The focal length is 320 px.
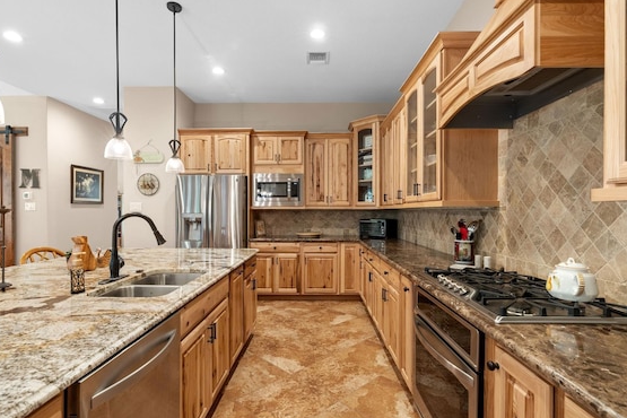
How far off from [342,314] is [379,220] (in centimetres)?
139

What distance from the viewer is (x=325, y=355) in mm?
2766

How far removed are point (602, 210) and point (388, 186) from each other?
254 centimetres

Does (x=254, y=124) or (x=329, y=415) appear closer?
(x=329, y=415)

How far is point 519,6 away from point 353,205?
3524mm

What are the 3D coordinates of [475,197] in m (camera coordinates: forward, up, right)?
(2.19, 0.08, 1.10)

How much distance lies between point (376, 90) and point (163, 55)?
280cm

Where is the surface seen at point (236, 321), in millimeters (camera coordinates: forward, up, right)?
(2422, -864, -589)

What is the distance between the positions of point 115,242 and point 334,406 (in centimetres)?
167

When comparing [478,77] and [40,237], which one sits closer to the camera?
[478,77]

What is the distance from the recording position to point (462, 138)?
221 centimetres

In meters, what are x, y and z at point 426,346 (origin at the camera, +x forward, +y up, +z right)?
(1.61, -0.70, 0.57)

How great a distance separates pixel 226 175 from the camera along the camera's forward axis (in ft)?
14.4

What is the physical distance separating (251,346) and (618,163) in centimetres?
286

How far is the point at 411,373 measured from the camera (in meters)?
1.95

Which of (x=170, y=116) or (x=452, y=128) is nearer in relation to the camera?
(x=452, y=128)

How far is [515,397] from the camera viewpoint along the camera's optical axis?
3.15 ft

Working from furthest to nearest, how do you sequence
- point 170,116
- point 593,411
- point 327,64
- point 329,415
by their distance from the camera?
point 170,116 → point 327,64 → point 329,415 → point 593,411

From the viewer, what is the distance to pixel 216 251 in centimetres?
305

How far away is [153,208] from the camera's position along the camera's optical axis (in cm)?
455

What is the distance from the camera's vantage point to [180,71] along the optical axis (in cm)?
407

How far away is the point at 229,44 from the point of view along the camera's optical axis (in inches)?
135

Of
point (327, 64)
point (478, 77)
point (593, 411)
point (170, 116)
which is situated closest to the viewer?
point (593, 411)
